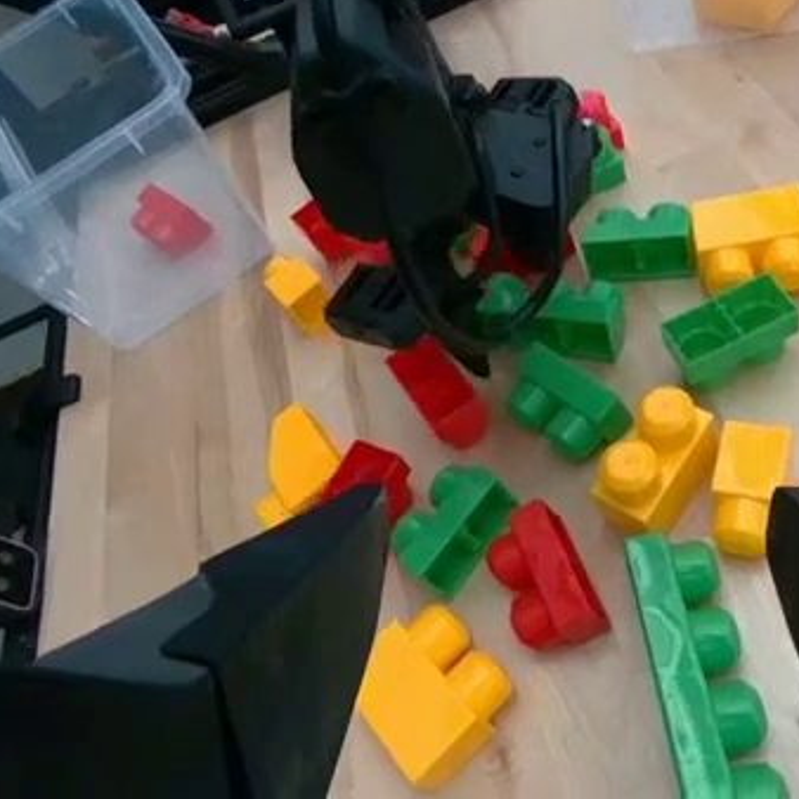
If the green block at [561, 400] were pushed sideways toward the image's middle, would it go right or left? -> left
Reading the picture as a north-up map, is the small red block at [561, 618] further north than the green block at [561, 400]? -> no
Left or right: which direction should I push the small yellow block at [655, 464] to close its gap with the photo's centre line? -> left
